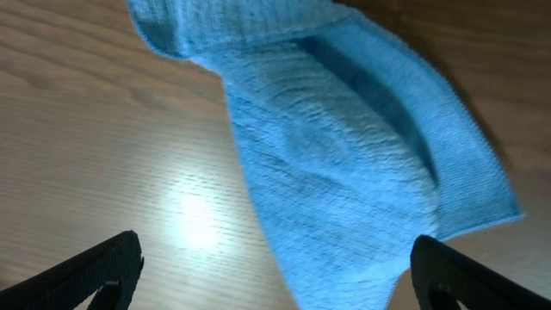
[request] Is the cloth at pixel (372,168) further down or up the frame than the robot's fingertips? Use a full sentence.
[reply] The cloth at pixel (372,168) is further up in the frame.
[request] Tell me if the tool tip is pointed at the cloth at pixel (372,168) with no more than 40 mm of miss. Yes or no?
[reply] No.
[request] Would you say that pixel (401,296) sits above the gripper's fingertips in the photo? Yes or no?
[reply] No.
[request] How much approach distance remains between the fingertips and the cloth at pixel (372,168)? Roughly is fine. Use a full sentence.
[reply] Projected onto the approach axis, the distance from the fingertips to the cloth at pixel (372,168) comes to 100 mm.
